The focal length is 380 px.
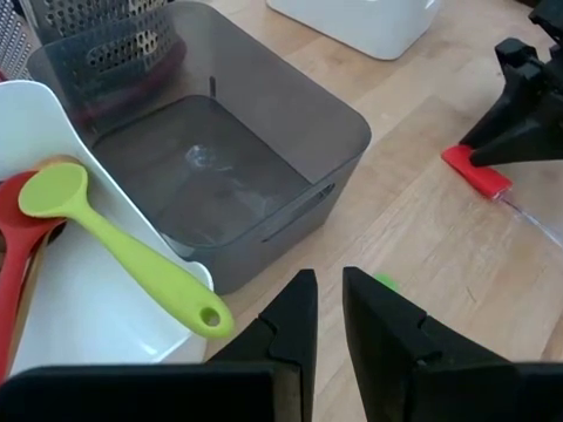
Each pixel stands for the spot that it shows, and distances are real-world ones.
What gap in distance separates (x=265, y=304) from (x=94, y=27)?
229 millimetres

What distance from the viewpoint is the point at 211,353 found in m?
0.226

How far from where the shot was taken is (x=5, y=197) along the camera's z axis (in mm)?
225

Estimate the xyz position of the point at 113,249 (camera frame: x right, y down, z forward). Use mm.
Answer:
(-76, 17, 173)

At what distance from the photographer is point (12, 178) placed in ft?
0.775

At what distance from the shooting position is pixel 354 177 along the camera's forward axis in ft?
1.018

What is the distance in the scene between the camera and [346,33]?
40.9 cm

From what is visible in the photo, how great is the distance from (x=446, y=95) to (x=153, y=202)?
0.998 ft

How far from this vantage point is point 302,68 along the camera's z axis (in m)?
0.389

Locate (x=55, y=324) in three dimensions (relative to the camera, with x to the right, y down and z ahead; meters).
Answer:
(-0.134, 0.067, 0.226)

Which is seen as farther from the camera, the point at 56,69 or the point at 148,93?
the point at 148,93

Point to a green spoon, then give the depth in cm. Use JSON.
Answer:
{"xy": [113, 235], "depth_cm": 17.9}

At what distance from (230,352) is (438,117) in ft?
1.178

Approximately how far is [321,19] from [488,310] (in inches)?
13.26

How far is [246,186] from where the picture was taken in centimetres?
29.5

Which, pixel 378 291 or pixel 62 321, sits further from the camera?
pixel 62 321

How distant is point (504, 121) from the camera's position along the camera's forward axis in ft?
1.037

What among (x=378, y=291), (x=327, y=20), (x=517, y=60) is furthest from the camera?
(x=327, y=20)

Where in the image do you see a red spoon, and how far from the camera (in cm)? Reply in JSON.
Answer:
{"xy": [12, 223], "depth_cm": 21.2}
